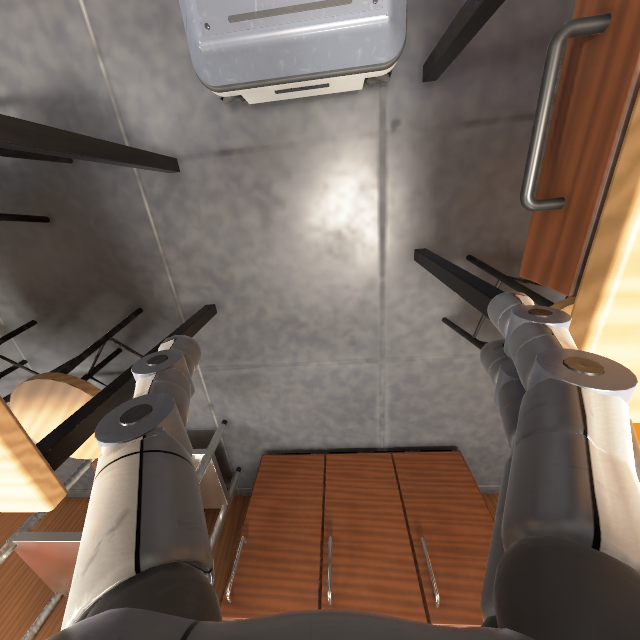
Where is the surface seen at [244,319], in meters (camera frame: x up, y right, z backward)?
(0.002, -0.304, -1.097)

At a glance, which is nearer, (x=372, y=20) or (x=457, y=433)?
(x=372, y=20)

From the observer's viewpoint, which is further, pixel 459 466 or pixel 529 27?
pixel 459 466

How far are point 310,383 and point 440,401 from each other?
585 millimetres

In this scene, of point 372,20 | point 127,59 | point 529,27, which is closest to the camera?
point 372,20

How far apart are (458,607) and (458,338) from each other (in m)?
0.83

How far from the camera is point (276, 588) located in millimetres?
870

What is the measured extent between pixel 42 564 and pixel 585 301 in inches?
64.53

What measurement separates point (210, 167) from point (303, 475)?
1268 millimetres

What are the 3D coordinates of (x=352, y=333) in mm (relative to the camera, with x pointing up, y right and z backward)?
(-54, 131, -1098)

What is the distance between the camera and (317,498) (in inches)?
44.10

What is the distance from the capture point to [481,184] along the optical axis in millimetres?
861

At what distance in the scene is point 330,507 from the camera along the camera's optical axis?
3.553ft

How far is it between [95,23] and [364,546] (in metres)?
1.80

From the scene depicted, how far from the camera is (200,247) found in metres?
0.99

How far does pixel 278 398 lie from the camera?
1253mm

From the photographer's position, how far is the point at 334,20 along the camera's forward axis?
1.750ft

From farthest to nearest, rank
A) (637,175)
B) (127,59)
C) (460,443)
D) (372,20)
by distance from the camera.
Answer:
1. (460,443)
2. (127,59)
3. (372,20)
4. (637,175)

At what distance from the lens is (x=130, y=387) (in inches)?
24.73

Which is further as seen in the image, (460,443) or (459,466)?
(460,443)

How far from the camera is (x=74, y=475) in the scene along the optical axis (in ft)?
3.62

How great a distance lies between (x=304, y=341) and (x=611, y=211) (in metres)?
0.96

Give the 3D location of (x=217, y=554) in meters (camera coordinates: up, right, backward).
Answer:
(-1.118, -0.489, -1.299)
